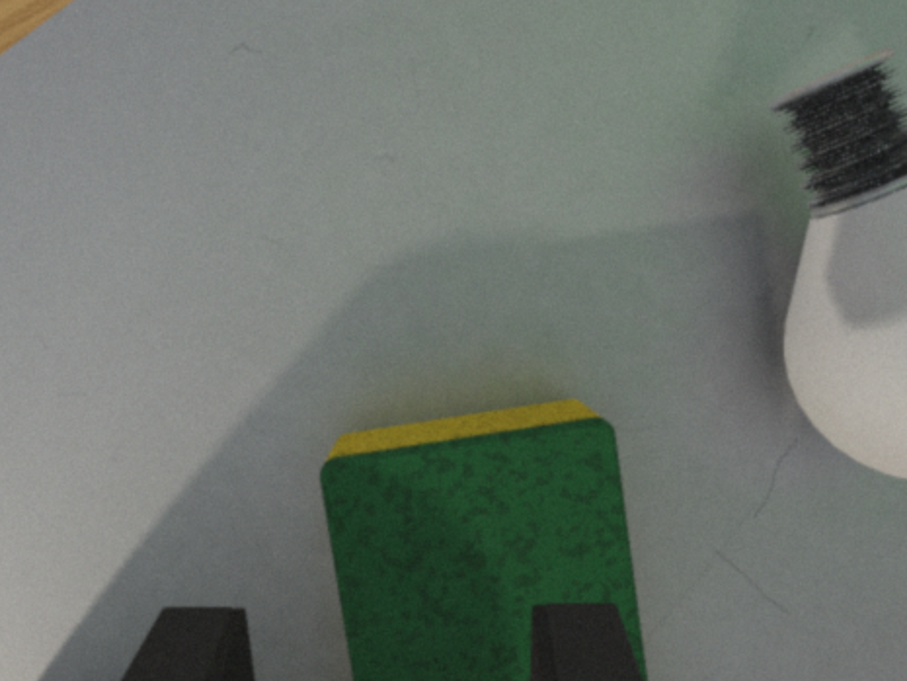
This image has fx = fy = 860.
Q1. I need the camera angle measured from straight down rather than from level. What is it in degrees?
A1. 4°

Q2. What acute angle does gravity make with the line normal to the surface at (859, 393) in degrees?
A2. 58°

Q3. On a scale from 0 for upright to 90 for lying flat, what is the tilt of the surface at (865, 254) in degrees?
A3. 37°

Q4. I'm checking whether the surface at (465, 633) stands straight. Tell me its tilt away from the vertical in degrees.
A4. 90°

